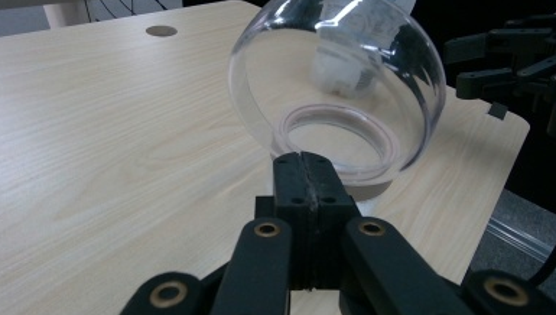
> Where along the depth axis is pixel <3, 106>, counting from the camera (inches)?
12.4 in
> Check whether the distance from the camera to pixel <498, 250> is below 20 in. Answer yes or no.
no
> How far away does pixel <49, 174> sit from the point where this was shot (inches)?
10.2 in
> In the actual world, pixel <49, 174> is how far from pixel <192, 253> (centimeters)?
14.6 cm
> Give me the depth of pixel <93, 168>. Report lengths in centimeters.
27.0 cm
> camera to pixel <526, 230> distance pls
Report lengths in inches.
38.6 in
